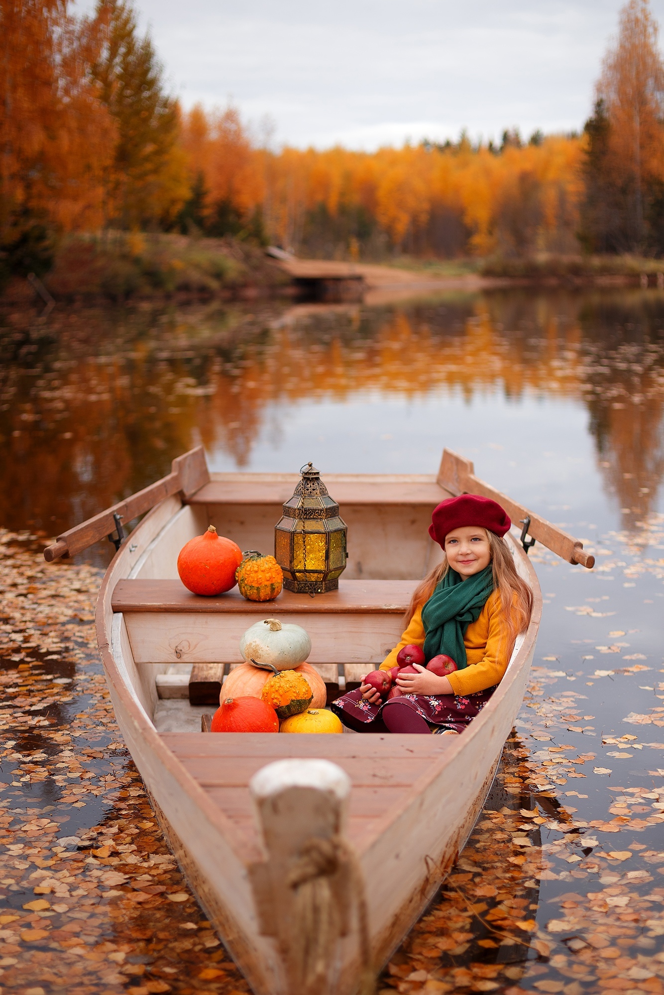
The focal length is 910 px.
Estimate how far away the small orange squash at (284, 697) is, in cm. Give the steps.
Edges: (272, 676), (303, 712)
Real span ≈ 18.0 cm
Span in the image = √((303 − 272)² + (712 − 676)²) = 48 px
Distance = focal length × real span ÷ span in the image = 910 × 18.0 ÷ 48 = 341.2 cm
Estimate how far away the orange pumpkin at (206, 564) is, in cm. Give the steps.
Edges: (210, 525), (210, 595)
Real span ≈ 31.1 cm
Span in the image = 595 − 525 = 70 px
Distance = focal length × real span ÷ span in the image = 910 × 31.1 ÷ 70 = 404.3 cm
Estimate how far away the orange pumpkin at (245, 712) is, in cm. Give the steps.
Edges: (212, 718), (278, 719)
Real span ≈ 24.0 cm
Span in the image = √((278 − 212)² + (719 − 718)²) = 66 px
Distance = focal length × real span ÷ span in the image = 910 × 24.0 ÷ 66 = 330.9 cm
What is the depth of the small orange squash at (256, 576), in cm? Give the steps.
Edges: (257, 551), (257, 601)
Real span ≈ 22.0 cm
Span in the image = 601 − 551 = 50 px
Distance = focal length × real span ÷ span in the image = 910 × 22.0 ÷ 50 = 400.4 cm
